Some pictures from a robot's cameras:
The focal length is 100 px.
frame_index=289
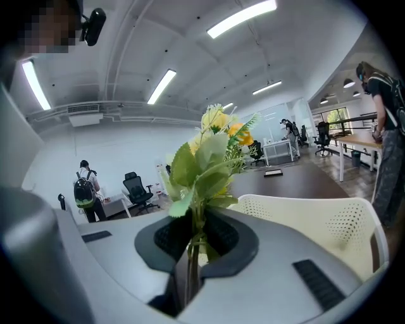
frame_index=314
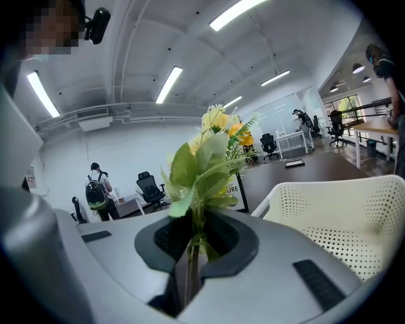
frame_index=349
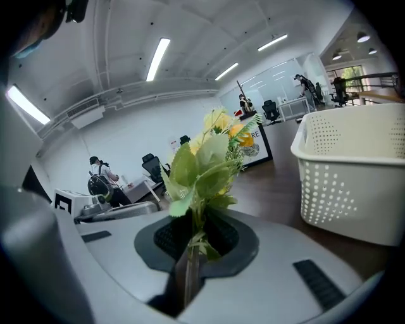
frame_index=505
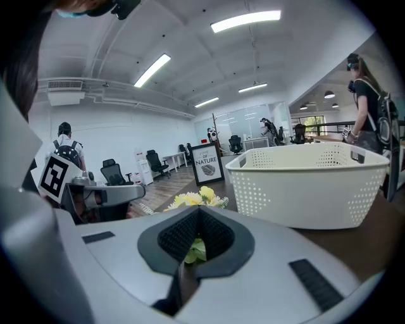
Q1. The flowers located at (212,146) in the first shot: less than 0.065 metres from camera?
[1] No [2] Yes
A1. [1]

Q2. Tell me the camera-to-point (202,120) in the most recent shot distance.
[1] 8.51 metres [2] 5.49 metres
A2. [2]

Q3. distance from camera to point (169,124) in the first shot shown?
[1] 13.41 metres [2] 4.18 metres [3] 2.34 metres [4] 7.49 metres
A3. [2]

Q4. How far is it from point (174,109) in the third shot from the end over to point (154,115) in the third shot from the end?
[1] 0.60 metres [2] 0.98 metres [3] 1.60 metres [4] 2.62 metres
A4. [2]

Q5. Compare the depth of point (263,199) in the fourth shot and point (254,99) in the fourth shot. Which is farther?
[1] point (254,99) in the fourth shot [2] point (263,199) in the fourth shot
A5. [1]

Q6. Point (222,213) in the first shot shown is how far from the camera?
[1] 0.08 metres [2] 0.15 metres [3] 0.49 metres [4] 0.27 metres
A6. [1]

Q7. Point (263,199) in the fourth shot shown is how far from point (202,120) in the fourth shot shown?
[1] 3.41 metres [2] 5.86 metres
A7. [2]

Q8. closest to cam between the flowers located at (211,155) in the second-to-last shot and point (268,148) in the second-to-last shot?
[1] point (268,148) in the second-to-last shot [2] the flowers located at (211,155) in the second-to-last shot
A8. [2]

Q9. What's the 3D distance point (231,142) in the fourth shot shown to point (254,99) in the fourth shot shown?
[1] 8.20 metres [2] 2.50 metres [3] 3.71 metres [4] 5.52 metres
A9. [2]

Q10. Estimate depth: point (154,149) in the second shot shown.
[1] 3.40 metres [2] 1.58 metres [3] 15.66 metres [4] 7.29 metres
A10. [1]

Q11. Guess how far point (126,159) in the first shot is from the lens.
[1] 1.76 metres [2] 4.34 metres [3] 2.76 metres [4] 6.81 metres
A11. [3]

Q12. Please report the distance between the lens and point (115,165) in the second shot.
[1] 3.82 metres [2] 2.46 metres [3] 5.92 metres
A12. [2]

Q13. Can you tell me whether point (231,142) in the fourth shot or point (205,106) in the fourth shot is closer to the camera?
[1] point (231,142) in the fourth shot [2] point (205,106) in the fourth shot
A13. [1]

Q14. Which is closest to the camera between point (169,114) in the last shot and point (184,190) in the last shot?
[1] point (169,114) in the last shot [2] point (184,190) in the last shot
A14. [2]

